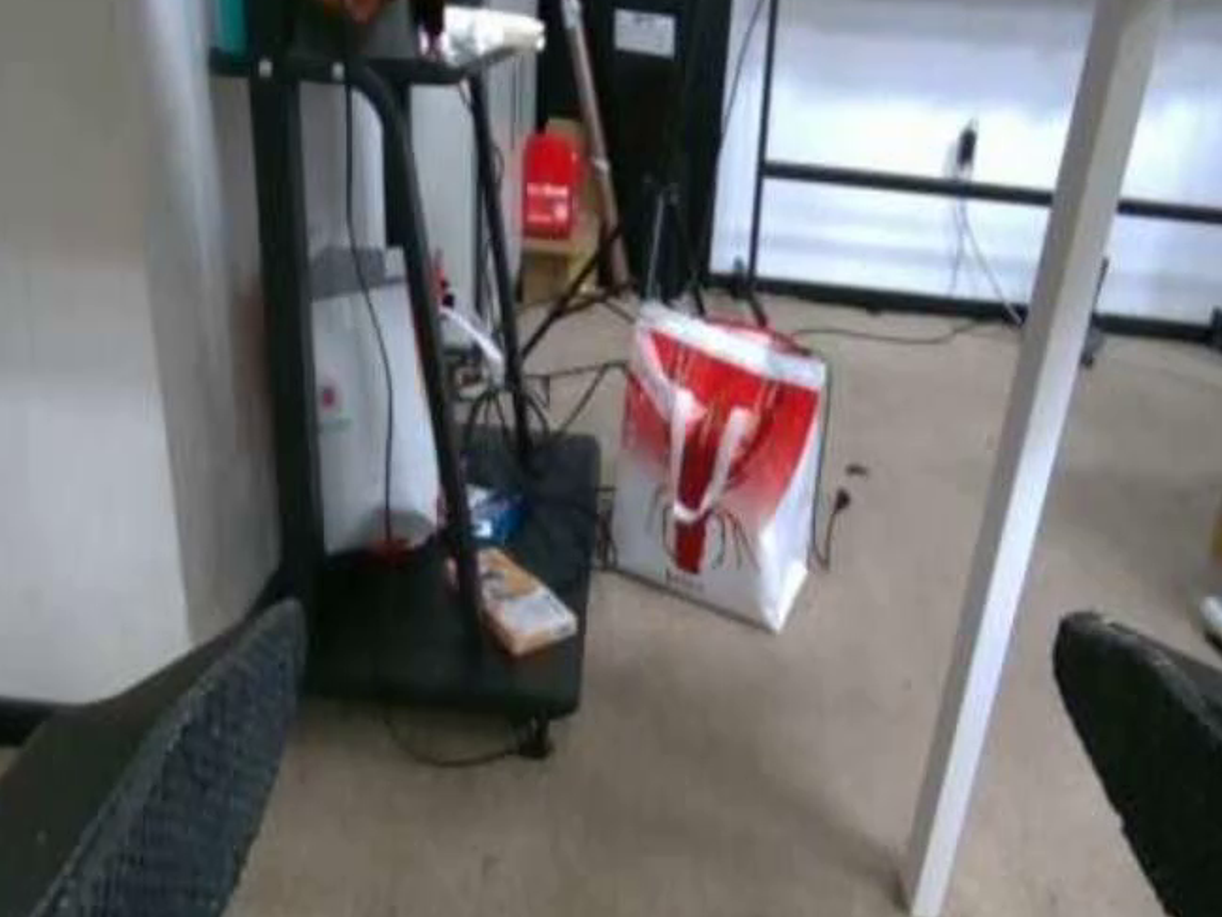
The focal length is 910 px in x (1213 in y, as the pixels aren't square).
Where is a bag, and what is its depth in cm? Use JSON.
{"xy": [718, 473], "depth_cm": 126.4}
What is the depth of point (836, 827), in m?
1.021
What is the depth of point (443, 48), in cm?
95.9
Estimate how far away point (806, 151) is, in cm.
269.3
